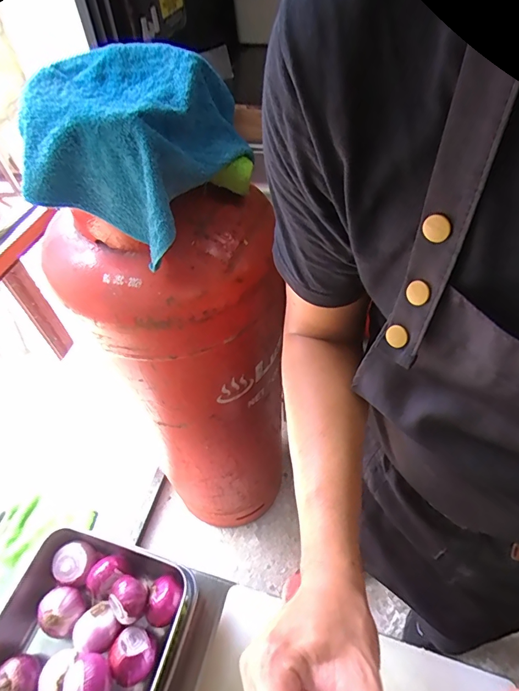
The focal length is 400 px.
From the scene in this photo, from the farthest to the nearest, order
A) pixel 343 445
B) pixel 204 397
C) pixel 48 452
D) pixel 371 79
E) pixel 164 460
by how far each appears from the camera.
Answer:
pixel 164 460, pixel 48 452, pixel 204 397, pixel 343 445, pixel 371 79

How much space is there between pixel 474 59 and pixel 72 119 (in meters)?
0.37

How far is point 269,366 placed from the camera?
73.3cm

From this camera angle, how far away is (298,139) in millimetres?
245

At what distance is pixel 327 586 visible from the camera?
29.2 cm

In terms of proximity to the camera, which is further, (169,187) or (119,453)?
(119,453)

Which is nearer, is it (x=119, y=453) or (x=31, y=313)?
(x=31, y=313)

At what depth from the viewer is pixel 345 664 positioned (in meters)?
0.25

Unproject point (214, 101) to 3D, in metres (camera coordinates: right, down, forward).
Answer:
(-0.060, -0.325, 0.532)

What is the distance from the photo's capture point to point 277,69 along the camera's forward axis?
0.762 ft

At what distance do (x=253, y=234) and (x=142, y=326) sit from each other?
0.20 metres

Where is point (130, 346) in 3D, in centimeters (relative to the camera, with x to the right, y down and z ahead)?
(-17.7, 0.1, 54.6)

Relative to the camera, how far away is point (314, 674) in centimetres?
24.9

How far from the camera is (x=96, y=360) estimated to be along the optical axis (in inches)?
42.10

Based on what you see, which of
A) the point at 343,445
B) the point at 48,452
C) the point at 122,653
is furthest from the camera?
the point at 48,452

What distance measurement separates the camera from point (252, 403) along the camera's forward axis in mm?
761

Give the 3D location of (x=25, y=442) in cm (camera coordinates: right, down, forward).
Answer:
(-59.7, 24.7, 101.7)

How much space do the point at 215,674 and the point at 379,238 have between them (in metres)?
0.53

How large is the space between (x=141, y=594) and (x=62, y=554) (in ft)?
0.39

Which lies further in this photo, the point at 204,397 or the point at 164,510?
the point at 164,510

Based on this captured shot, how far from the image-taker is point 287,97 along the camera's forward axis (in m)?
0.23

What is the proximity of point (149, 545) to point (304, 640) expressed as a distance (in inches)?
46.73

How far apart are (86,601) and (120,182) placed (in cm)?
49.0
